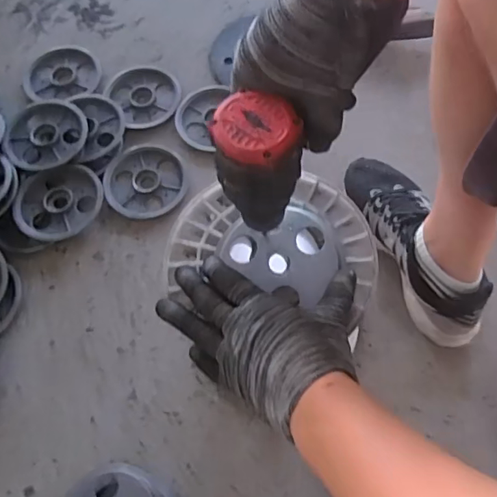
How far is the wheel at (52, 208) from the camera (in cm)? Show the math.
Edge pixels: (13, 203), (102, 203)
Real size ~ 13.0 cm
Size in the image = 102 - 13 = 89 px
Focal length ~ 510 px
Distance from the camera = focal length * real size / size in the image = 510 * 13.0 / 89 = 74.5 cm
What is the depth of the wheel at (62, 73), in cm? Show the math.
Edge pixels: (22, 86), (101, 67)
Real size ~ 13.5 cm
Size in the image = sqrt((101 - 22)**2 + (86 - 67)**2) = 81 px
Distance from the camera = focal length * real size / size in the image = 510 * 13.5 / 81 = 85.0 cm
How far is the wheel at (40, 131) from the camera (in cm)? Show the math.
Edge pixels: (4, 136), (87, 136)
Real size ~ 12.7 cm
Size in the image = 87 - 4 = 83 px
Distance from the camera = focal length * real size / size in the image = 510 * 12.7 / 83 = 78.0 cm
